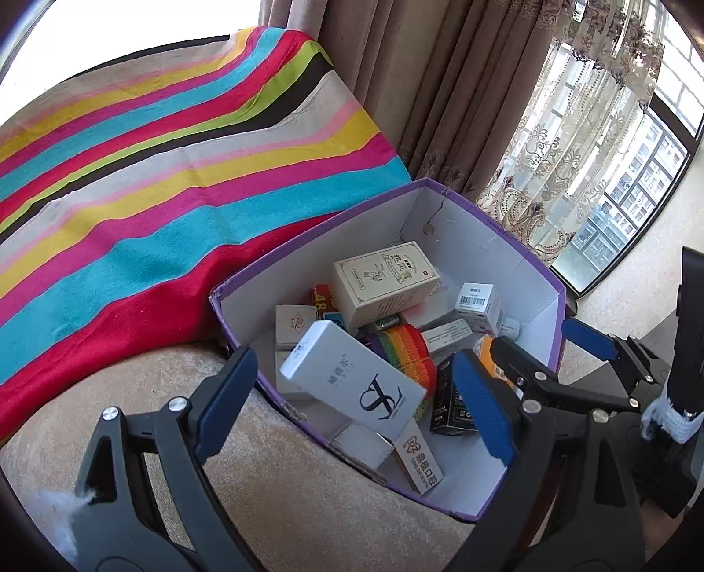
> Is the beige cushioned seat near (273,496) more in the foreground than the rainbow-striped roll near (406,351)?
Yes
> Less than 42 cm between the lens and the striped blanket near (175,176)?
Yes
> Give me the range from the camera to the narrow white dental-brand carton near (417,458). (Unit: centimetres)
The narrow white dental-brand carton near (417,458) appears at a camera distance of 20.2 cm.
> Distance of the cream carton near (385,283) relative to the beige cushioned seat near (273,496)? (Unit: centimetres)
A straight line from the beige cushioned seat near (273,496) to the cream carton near (385,283) would be 19.9 cm long.
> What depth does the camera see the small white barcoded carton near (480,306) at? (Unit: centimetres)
The small white barcoded carton near (480,306) appears at a camera distance of 27.9 cm.
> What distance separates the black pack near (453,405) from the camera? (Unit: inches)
Measured from the camera, the black pack near (453,405) is 9.0 in away.
